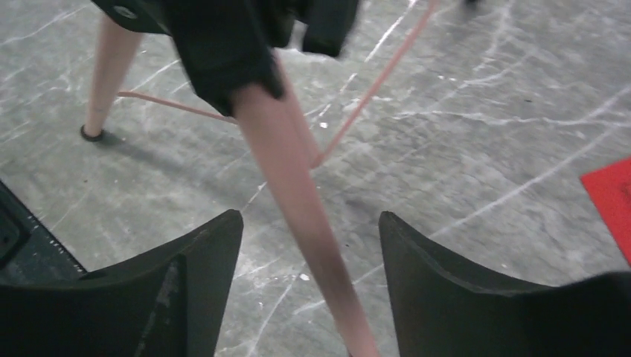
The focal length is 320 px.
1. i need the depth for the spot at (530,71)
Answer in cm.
30.0 centimeters.
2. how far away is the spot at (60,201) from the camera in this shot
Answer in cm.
32.8 centimeters.
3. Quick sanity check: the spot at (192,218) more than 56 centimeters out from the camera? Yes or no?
No.
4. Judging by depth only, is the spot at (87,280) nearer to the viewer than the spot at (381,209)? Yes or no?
Yes.
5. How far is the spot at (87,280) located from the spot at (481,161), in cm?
29.7 centimeters.
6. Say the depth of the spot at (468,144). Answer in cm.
29.4 centimeters.
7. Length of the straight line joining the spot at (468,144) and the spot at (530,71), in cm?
9.3 centimeters.
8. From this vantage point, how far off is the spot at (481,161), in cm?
29.0 centimeters.
